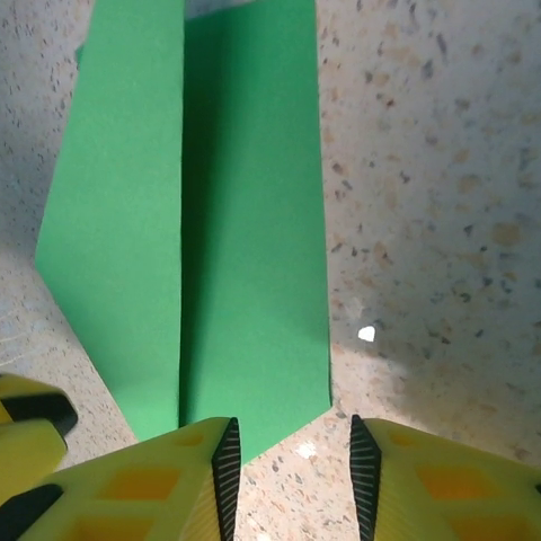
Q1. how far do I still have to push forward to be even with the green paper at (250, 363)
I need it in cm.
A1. ~3.6 centimeters

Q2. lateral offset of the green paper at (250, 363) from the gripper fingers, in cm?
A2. left by 1.3 centimeters

